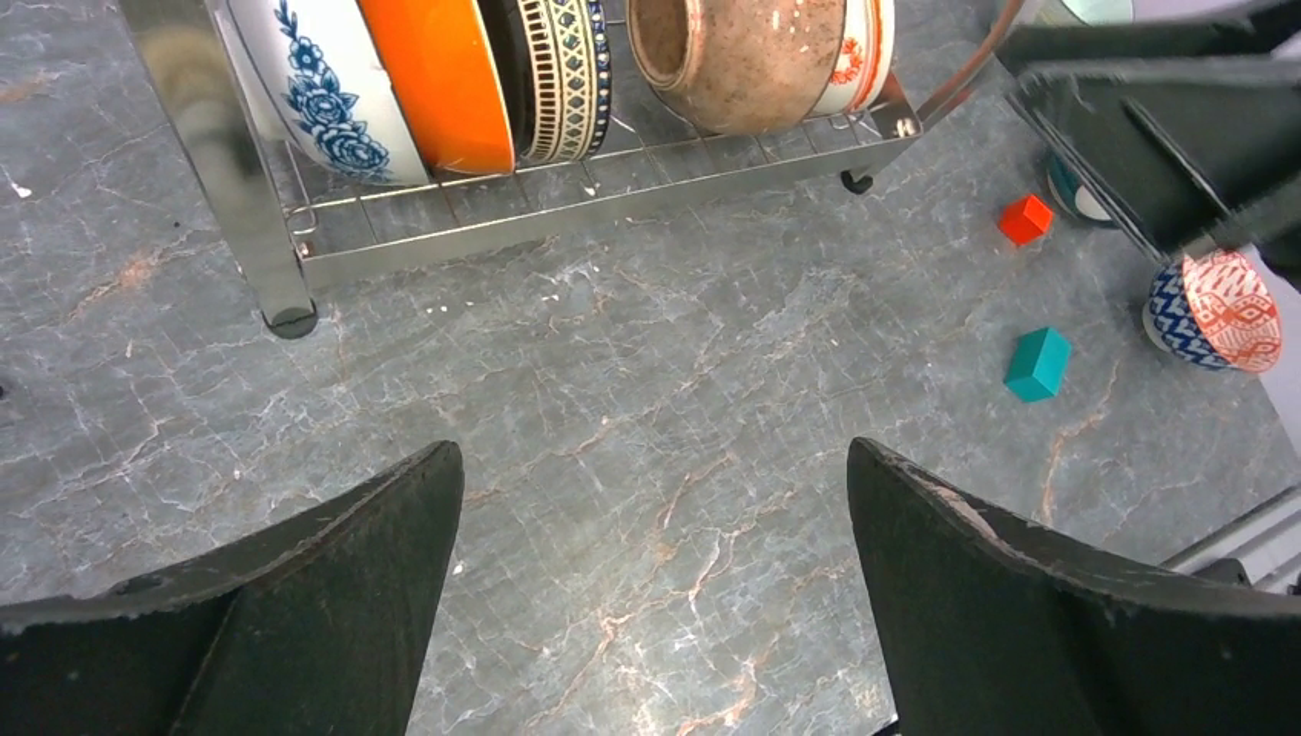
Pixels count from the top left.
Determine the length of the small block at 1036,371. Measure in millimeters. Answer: approx. 56 mm
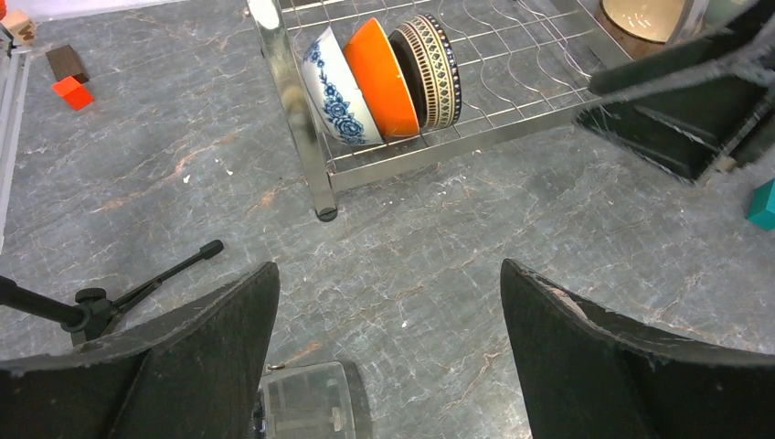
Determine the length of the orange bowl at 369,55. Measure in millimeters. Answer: approx. 102 mm
